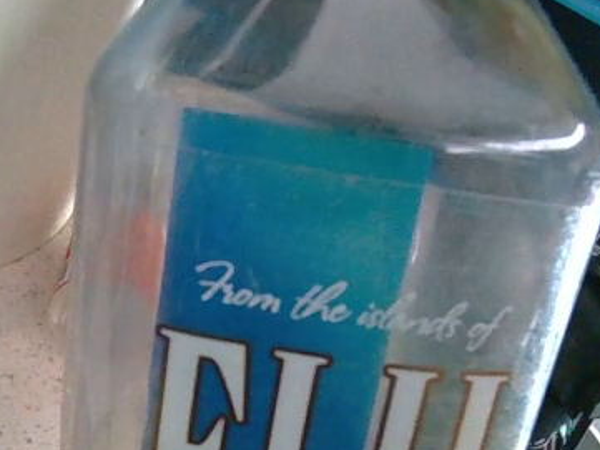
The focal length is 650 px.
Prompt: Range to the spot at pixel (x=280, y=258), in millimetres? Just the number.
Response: 57

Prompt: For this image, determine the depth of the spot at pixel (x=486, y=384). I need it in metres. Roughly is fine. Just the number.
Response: 0.06

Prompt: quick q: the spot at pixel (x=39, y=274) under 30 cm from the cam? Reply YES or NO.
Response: NO.

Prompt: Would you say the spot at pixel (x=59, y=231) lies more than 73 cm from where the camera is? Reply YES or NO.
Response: NO.

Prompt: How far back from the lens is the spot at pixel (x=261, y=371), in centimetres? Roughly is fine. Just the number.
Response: 6

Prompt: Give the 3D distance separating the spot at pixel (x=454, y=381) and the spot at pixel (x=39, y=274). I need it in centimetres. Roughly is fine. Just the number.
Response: 41

